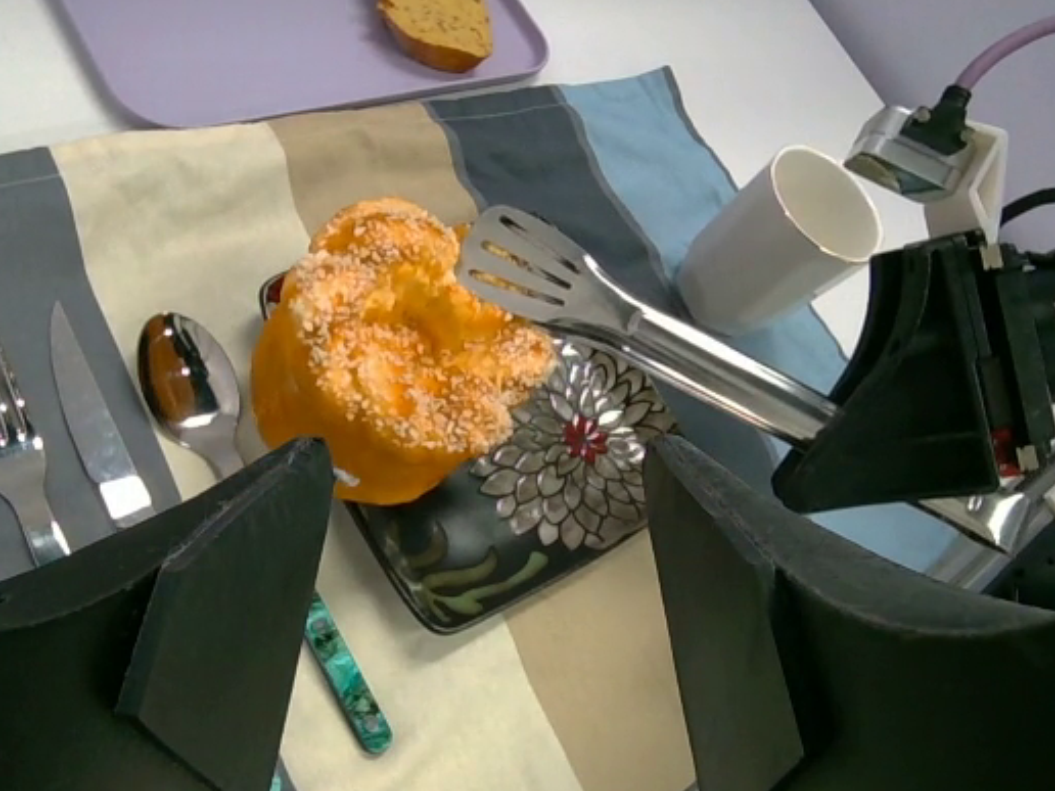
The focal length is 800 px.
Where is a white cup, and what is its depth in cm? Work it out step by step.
Position in the image: (743, 285)
Edge pixels: (728, 203), (818, 292)
Size in pixels = √((818 - 728)² + (292 - 203)²) = 127 px
Real size ≈ 7.4 cm
Distance from the camera = focal length × real size / size in pixels = 800 × 7.4 / 127 = 46.6 cm
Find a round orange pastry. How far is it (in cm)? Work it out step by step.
Position in the image: (383, 360)
Edge pixels: (285, 282), (502, 440)
Size in pixels = √((502 - 285)² + (440 - 282)²) = 268 px
Real size ≈ 10.6 cm
Distance from the camera = focal length × real size / size in pixels = 800 × 10.6 / 268 = 31.6 cm
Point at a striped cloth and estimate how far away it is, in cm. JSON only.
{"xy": [538, 718], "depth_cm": 36.5}
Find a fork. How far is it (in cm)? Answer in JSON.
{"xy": [3, 438], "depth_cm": 32.2}
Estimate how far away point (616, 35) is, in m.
0.639
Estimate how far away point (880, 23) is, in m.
0.784
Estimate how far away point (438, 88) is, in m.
0.518
